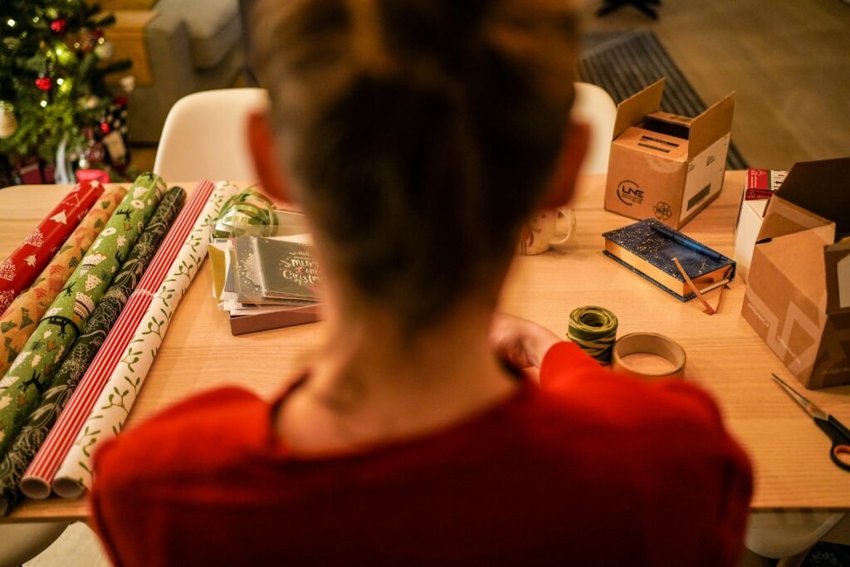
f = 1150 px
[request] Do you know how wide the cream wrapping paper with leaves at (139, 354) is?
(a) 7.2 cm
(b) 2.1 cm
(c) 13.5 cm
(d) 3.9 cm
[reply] d
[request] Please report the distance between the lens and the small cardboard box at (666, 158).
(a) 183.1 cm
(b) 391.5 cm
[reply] a
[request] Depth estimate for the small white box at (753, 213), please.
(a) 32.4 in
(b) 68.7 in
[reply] b
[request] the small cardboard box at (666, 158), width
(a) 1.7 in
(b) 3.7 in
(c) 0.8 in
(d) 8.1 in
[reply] d
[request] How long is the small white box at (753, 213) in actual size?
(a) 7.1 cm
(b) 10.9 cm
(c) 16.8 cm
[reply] c
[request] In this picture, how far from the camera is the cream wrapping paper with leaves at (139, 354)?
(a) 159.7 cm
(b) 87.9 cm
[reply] a
